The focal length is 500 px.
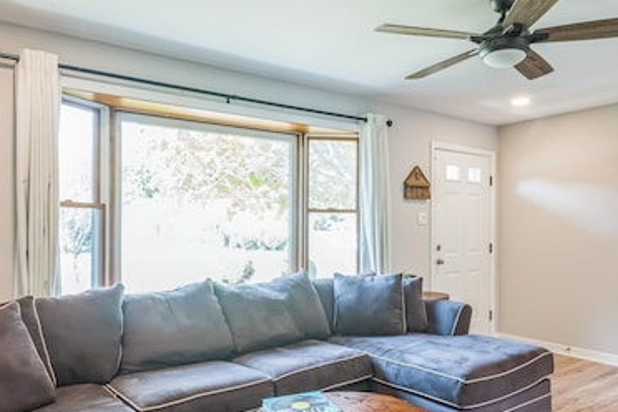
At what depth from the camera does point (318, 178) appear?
4.61 meters

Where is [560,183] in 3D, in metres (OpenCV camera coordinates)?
(2.64, -0.23, 5.07)

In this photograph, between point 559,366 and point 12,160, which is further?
point 559,366

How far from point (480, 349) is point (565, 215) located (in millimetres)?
2702

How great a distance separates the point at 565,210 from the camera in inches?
197

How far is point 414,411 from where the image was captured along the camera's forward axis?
217cm

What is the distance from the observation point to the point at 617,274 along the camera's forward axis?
14.9ft

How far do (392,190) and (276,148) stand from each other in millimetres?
1180

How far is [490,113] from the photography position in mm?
5135

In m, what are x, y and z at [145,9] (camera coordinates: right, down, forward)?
(-0.89, -1.08, 2.83)

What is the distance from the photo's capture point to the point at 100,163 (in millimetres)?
3571

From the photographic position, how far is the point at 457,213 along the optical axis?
5.29 metres

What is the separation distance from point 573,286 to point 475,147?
1.79 metres

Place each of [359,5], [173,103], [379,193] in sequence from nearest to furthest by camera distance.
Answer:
1. [359,5]
2. [173,103]
3. [379,193]

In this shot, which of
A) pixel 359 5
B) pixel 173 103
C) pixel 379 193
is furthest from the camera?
pixel 379 193

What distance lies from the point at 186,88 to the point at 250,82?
55 cm

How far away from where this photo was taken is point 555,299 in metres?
5.06

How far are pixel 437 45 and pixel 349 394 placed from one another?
222 centimetres

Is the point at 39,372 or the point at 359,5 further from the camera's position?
the point at 359,5

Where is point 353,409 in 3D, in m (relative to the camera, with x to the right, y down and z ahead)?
(0.20, 0.92, 2.20)

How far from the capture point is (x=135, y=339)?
2.81m

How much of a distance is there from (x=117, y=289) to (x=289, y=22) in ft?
6.04
